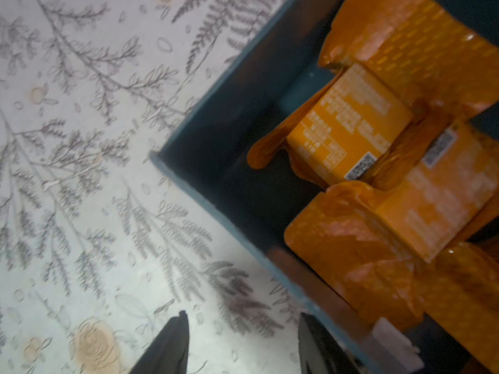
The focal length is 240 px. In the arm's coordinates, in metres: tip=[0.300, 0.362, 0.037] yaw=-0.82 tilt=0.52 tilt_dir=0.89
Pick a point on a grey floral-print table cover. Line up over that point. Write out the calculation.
Grey floral-print table cover: pixel (63, 249)
Going straight down, the gripper lands at: (246, 306)
Gap right in the image ≈ -0.107 m
Gap up in the image ≈ 0.025 m
Image right, in the arm's axes = (cos(yaw), sin(yaw)) = (cos(-0.82), sin(-0.82)) = (0.682, -0.731)
Image up, in the arm's axes = (-sin(yaw), cos(yaw)) = (0.731, 0.682)
Move = gap right × image right + gap up × image up = -0.107 × (0.682, -0.731) + 0.025 × (0.731, 0.682) = (-0.055, 0.095) m
Goal = tip + move = (0.300, 0.362) + (-0.055, 0.095) = (0.245, 0.457) m
Length of the move = √((-0.055)² + 0.095²) = 0.110 m
Lined up already (within 0.02 m)? 0.110 ≥ 0.02, so no
